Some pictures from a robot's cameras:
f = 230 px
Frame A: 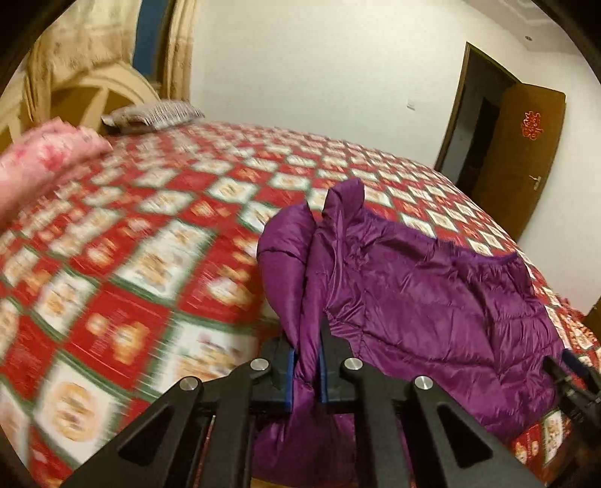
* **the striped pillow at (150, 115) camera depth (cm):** 78.9
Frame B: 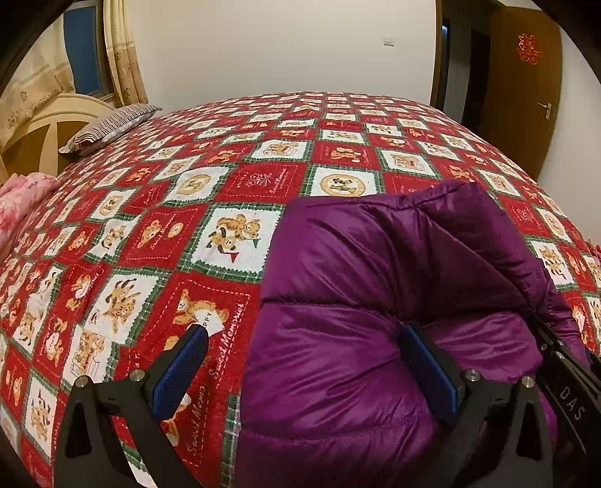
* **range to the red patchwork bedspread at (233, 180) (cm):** 26.4
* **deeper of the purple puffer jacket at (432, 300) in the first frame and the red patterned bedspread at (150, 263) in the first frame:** red patterned bedspread
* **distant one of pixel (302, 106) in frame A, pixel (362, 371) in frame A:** pixel (302, 106) in frame A
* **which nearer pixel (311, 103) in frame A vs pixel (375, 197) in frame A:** pixel (375, 197) in frame A
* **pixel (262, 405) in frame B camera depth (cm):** 7.1
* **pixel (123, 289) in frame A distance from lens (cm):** 18.6
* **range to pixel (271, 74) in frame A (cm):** 153.7
